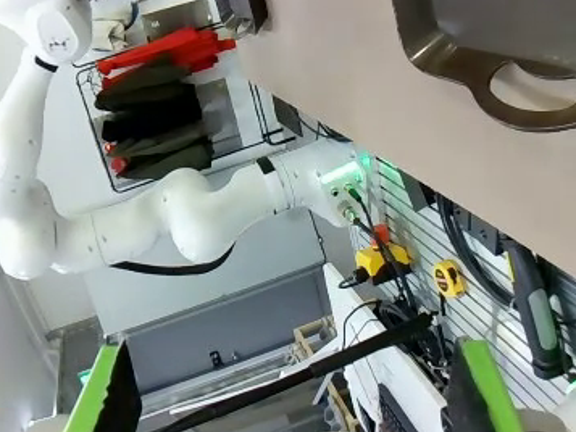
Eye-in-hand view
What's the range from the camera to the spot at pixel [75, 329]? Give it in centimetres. About 456.7 centimetres.
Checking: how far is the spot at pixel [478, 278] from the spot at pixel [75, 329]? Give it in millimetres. About 4352 millimetres, straight-line.
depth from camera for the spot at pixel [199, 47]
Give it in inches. Roughly 154.2 inches from the viewpoint.
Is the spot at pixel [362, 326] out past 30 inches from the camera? yes
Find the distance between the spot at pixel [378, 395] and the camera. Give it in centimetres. It's roughly 136.6 centimetres from the lens.
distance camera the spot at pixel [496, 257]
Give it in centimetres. 74.5 centimetres or so.
